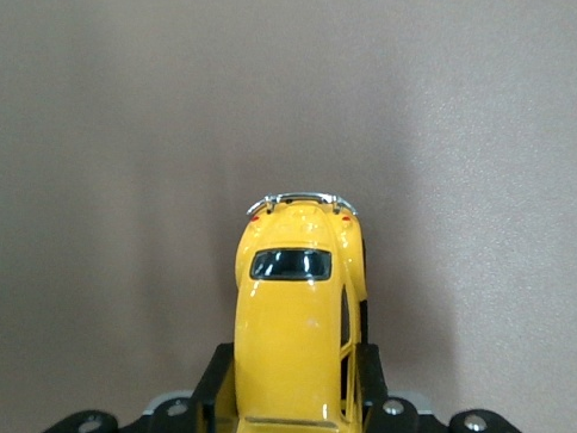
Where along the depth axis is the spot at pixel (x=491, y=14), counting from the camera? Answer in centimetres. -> About 16.0 cm
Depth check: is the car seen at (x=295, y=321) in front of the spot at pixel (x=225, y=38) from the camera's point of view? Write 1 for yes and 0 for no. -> 1
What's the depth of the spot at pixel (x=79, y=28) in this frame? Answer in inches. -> About 7.6 in
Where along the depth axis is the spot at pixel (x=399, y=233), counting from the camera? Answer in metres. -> About 0.169 m
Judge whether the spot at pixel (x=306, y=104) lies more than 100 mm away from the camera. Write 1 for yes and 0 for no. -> 1
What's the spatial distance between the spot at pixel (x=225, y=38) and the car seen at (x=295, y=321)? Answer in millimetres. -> About 112 mm
